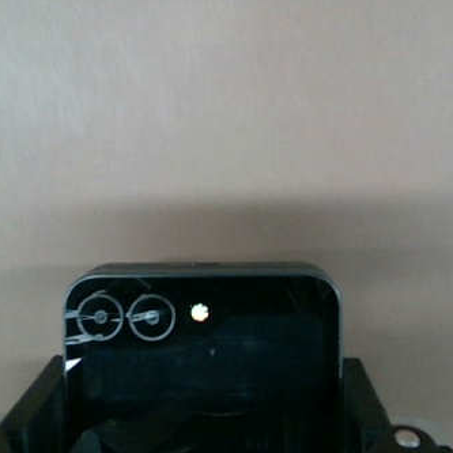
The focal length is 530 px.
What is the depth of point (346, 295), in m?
0.189
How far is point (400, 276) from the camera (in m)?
0.190
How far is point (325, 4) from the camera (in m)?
0.181
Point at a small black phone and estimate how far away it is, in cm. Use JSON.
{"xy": [203, 365], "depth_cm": 13.2}
